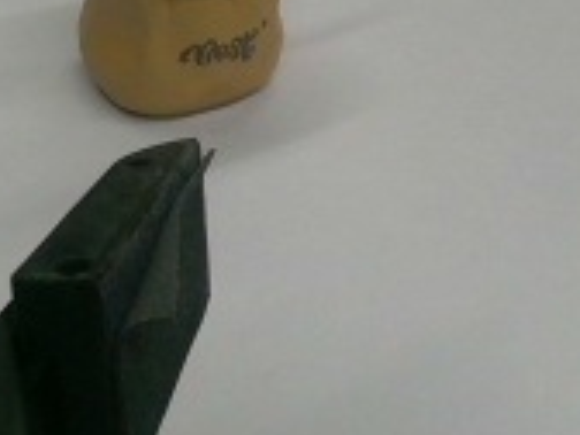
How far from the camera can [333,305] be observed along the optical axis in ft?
0.85

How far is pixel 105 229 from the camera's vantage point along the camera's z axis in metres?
0.08

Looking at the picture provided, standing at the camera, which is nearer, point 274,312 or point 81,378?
point 81,378

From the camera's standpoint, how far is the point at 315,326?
0.25 metres

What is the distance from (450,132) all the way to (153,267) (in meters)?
0.27

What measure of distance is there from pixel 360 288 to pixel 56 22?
7.78 inches

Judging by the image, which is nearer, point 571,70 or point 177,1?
point 177,1

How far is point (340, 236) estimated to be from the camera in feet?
0.92

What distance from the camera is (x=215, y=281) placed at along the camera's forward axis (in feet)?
0.85

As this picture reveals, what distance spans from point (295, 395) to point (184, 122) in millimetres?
133

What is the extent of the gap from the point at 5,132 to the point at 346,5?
0.627ft

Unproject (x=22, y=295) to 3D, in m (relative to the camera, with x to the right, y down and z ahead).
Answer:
(-0.024, 0.007, 0.071)

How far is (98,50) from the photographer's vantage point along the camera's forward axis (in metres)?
0.30

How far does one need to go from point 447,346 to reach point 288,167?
0.10 metres

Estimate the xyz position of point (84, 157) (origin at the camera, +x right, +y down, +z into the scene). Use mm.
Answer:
(-78, -24, 295)

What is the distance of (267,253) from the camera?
0.893 ft

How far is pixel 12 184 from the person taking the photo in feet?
0.92

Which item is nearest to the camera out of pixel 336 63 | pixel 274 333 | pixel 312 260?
pixel 274 333

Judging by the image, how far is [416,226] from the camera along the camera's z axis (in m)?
0.29

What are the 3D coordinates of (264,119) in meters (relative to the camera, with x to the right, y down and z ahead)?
(-0.011, -0.043, 0.323)

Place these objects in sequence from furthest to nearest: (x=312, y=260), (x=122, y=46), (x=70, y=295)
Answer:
(x=122, y=46) > (x=312, y=260) > (x=70, y=295)

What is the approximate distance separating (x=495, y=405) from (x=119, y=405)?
0.19m

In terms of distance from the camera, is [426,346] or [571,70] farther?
[571,70]
